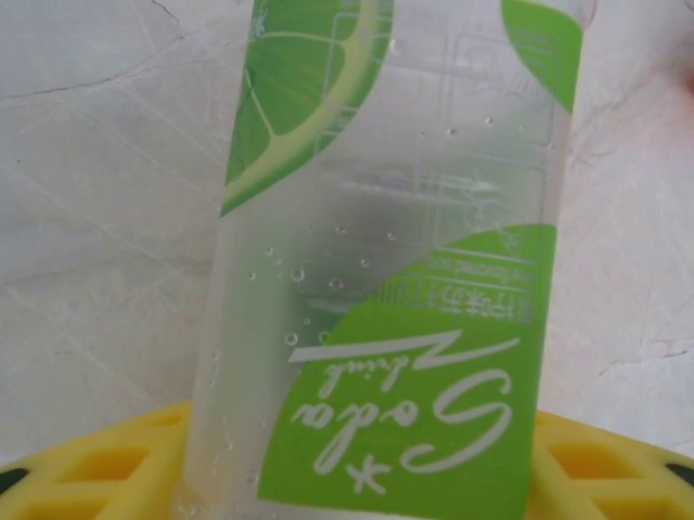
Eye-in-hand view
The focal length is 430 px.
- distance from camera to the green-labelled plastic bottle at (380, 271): 60 millimeters
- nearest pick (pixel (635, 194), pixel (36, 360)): Pixel (36, 360)
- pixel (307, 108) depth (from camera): 62 millimeters
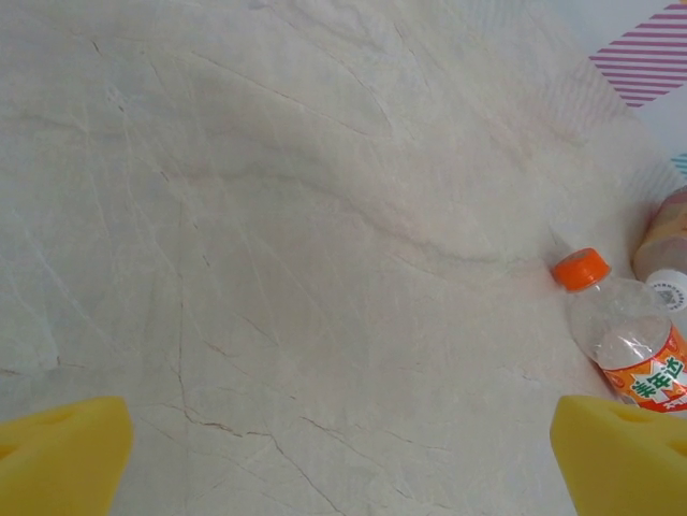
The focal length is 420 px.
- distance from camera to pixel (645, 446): 68 millimeters
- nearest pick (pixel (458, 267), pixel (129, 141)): Pixel (129, 141)
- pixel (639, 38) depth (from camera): 425 millimeters
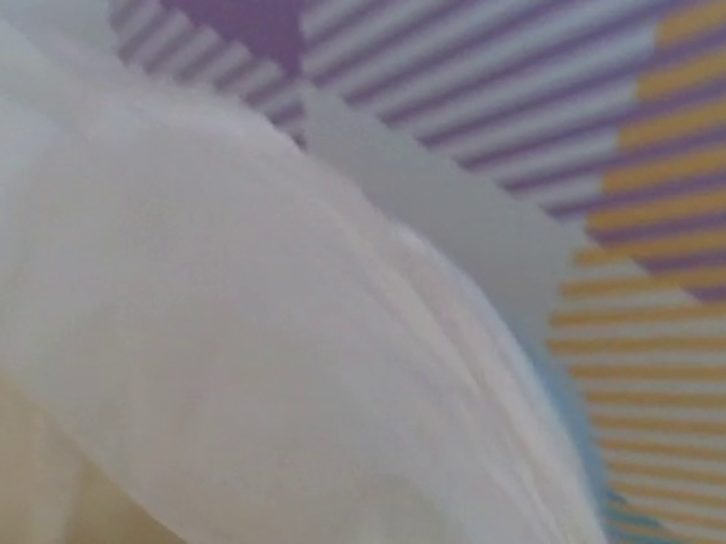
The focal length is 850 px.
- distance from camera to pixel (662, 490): 244 millimeters
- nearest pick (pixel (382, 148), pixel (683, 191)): Pixel (683, 191)
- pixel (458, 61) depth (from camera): 202 millimeters
